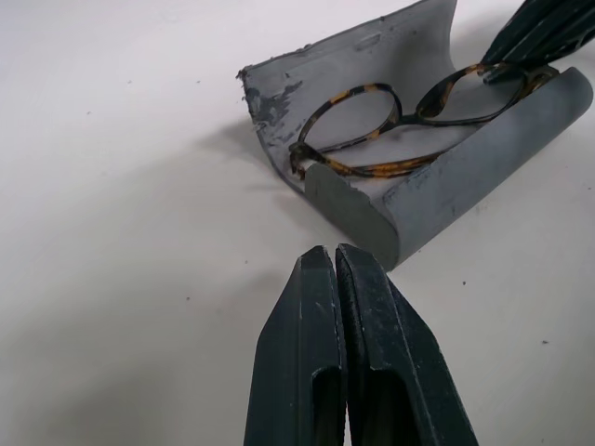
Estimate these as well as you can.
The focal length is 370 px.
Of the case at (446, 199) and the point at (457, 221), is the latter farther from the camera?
Yes
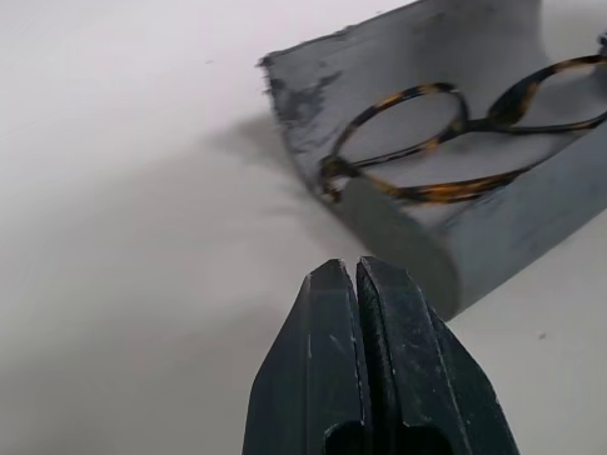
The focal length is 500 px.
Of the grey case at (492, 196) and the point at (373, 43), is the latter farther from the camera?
Yes
